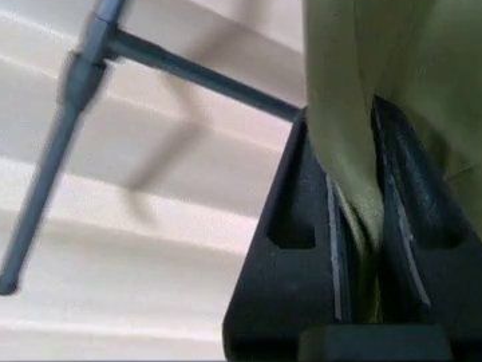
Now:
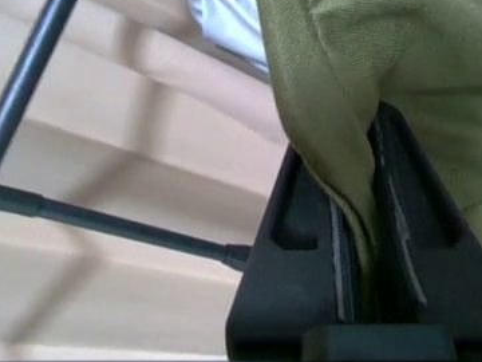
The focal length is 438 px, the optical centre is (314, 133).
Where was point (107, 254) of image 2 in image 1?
[211, 122]
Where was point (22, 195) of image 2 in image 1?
[145, 44]
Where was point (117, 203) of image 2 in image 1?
[225, 69]
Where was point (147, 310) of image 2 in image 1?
[246, 179]
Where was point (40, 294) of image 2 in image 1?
[154, 151]
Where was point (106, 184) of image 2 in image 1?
[213, 52]
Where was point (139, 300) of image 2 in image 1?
[239, 170]
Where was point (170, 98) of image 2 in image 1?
out of view
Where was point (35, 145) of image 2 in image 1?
[149, 6]
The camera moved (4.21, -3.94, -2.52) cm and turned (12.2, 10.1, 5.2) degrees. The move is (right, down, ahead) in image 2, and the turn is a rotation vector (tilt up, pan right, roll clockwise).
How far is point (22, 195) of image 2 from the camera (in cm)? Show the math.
In image 1: (145, 44)
Lens distortion: small
With the camera's turn undone = (145, 44) rotated by (-12.2, -10.1, -5.2) degrees = (49, 155)
Disparity in y = 155 − 195 = -40 px
Pixels from centre = 155 − 133 = 22 px
Depth = (focal length × move down − pixels from centre × move ahead) / disparity = (438 × (-3.94) − 22 × (-2.52)) / (-40) = (-1725.72 − (-55.44)) / (-40) = -1670.28 / (-40) = 41.8 cm
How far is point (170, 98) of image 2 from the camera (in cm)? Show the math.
In image 1: out of view, so can't triangulate
Estimated depth ≈ 64.3 cm
